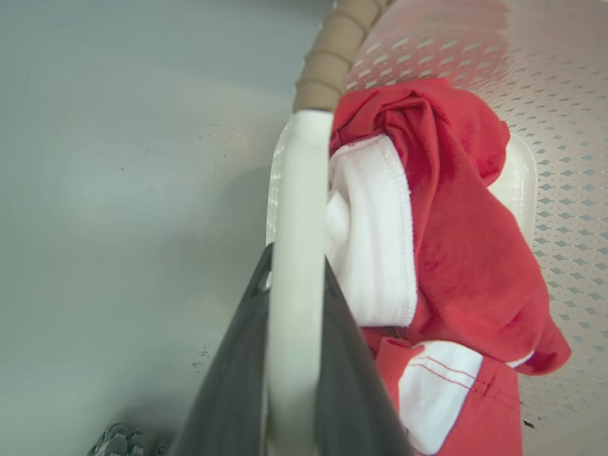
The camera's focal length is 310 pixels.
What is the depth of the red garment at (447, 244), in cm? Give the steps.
Real size: about 13.4 cm
Opposite edges: (403, 84), (478, 352)
Size in pixels = sqrt((478 - 403)^2 + (352 - 84)^2) = 278 px
Distance = focal length * real size / size in pixels = 310 * 13.4 / 278 = 14.9 cm
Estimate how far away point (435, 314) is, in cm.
15.4
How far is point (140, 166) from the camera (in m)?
0.259
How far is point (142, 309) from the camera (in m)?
0.266
